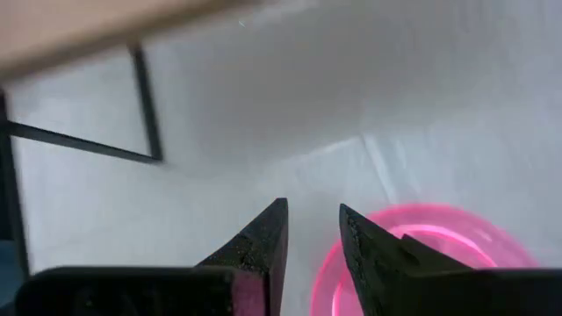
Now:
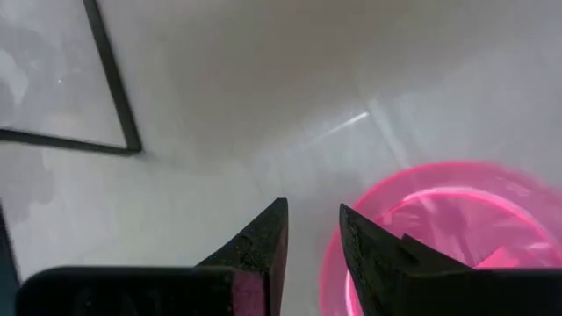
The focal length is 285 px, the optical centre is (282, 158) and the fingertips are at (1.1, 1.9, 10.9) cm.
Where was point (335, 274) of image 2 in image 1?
[327, 282]
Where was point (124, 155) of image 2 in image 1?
[146, 163]
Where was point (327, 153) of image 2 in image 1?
[325, 175]
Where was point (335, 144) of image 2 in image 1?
[332, 168]
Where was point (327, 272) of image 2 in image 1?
[320, 279]
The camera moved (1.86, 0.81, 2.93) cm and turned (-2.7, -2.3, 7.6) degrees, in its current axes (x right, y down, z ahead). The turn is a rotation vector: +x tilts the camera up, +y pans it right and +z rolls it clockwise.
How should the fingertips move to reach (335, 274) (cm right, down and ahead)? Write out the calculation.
Same point in image 1: (327, 282)
Lens distortion: small
With the camera's turn undone = (327, 282) rotated by (2.7, 2.3, -7.6) degrees = (353, 260)
Parallax in x = 353 - 335 = 18 px
Pixels from centre = 353 - 282 = 71 px
Depth = (focal length * move right - pixels from centre * move ahead) / parallax = (285 * 1.86 - 71 * 2.93) / 18 = (530.1 - 208.03) / 18 = 322.07 / 18 = 17.9 cm
Right of the camera = (x - centre x) * depth / focal length = (335 - 282) * 17.9 / 285 = 3.3 cm
Down from the camera = (y - centre y) * depth / focal length = (274 - 158) * 17.9 / 285 = 7.3 cm
From the fingertips = (right, down, depth) - fingertips = (3.3, 7.3, 17.9) - (1.1, 1.9, 10.9) = (2.2, 5.4, 7.0) cm
If I closed now, would that point be between the fingertips? no
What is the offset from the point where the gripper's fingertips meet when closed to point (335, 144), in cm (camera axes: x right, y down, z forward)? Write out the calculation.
Same point in image 1: (332, 168)
Lens distortion: too large to triangulate
Depth by eye ≈ 18.9 cm
Right of the camera = (x - centre x) * depth / focal length = (335 - 282) * 18.9 / 285 = 3.5 cm
Down from the camera = (y - centre y) * depth / focal length = (144 - 158) * 18.9 / 285 = -0.9 cm
From the fingertips = (right, down, depth) - fingertips = (3.5, -0.9, 18.9) - (1.1, 1.9, 10.9) = (2.4, -2.8, 8.0) cm
If I closed now, would that point be between the fingertips? no
